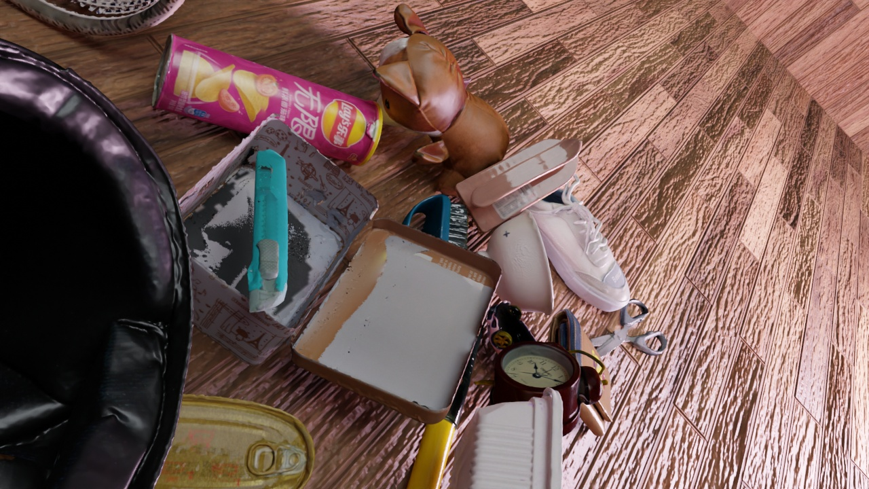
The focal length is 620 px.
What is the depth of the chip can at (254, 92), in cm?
61.4
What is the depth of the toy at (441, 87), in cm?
70.3
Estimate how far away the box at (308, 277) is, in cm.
52.5
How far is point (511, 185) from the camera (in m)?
0.67
